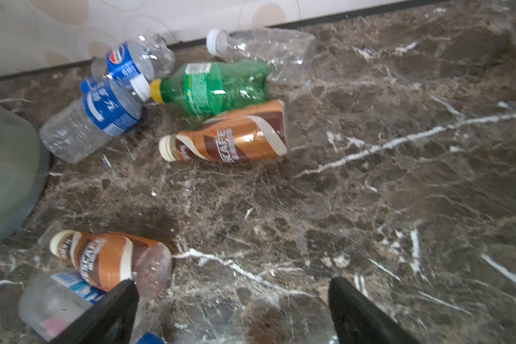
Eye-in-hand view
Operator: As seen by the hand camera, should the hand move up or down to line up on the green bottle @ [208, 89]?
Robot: Up
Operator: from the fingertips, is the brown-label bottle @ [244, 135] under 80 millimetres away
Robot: No
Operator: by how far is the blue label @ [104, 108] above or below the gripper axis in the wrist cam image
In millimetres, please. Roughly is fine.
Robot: Up: 42 millimetres
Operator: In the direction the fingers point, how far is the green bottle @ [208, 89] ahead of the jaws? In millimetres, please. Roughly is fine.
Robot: Approx. 198 millimetres
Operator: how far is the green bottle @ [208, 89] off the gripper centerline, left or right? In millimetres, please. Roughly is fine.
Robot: Left: 26 millimetres
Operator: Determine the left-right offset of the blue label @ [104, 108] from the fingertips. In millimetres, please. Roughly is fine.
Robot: Left: 170 millimetres
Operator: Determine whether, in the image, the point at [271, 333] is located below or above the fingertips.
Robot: Below
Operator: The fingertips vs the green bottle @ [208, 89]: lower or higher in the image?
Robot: Lower
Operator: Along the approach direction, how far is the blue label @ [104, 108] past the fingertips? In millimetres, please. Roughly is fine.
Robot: Approx. 217 millimetres
